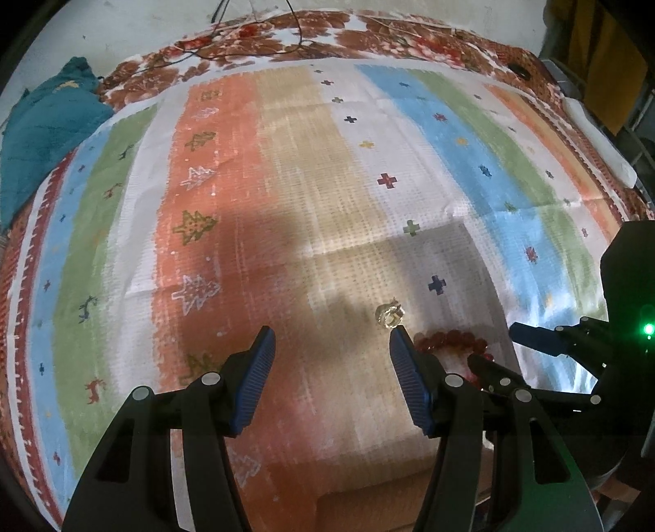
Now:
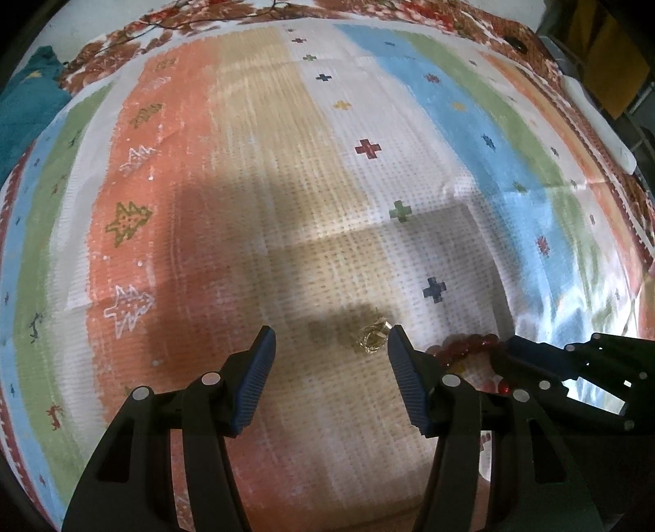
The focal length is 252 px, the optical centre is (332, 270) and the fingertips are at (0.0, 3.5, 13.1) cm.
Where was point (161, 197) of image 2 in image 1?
[224, 210]
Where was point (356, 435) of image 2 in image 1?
[378, 394]
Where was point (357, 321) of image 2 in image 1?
[379, 306]
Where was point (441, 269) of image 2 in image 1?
[442, 270]
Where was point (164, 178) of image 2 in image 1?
[226, 195]
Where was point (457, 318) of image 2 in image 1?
[456, 307]
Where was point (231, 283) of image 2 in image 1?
[285, 276]
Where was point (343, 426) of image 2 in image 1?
[369, 386]
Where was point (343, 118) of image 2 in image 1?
[368, 155]
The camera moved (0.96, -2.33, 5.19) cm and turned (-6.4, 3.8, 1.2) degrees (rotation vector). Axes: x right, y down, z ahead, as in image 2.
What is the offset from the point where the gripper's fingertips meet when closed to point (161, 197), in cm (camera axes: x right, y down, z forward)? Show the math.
Match in image 1: (224, 210)
Lens distortion: too large to triangulate
Estimated depth ≈ 14.6 cm
Right of the camera ≈ -12.3 cm
Down from the camera ≈ -5.2 cm
From the fingertips = (right, down, depth) − fingertips = (-12.3, -5.2, 14.6) − (0.0, 3.5, 13.1) = (-12.3, -8.7, 1.5) cm
Would closing now pinch that exact spot? no
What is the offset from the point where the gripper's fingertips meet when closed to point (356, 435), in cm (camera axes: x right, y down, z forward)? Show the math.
Match in image 1: (378, 394)
Lens distortion: too large to triangulate
Estimated depth ≈ 11.7 cm
Right of the camera ≈ 1.3 cm
Down from the camera ≈ 9.1 cm
From the fingertips = (right, down, depth) − fingertips = (1.3, 9.1, 11.7) − (0.0, 3.5, 13.1) = (1.3, 5.6, -1.4) cm
Would closing now pinch that exact spot? no
